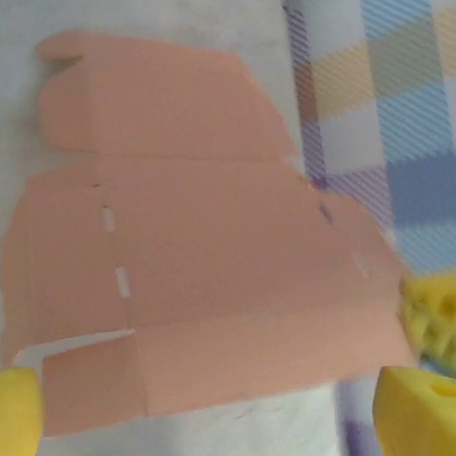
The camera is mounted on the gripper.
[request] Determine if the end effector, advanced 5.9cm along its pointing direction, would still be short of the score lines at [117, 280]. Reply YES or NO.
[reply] YES
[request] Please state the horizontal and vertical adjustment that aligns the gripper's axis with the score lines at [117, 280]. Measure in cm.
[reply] In the gripper's own frame, pointing the fingers straight at the score lines at [117, 280] calls for a shift of 4.3cm left and 5.9cm down.
